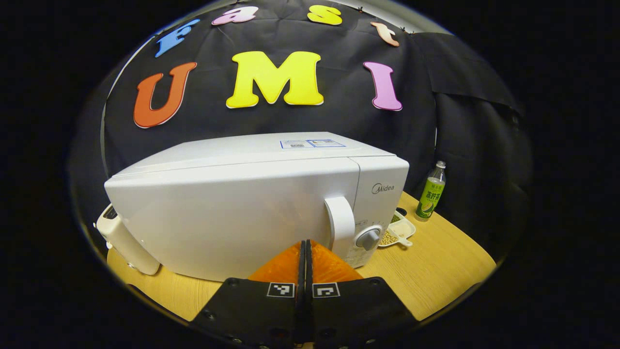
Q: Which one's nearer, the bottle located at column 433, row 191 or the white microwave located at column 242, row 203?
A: Going with the white microwave.
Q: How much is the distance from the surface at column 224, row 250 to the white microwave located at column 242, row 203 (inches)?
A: Straight line: 3.0 inches.
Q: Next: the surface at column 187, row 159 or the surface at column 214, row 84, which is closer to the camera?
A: Closer: the surface at column 187, row 159
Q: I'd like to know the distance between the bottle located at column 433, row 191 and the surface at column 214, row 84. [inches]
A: Straight line: 30.0 inches.
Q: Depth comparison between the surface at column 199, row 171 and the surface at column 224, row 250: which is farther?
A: I'd go with the surface at column 224, row 250.
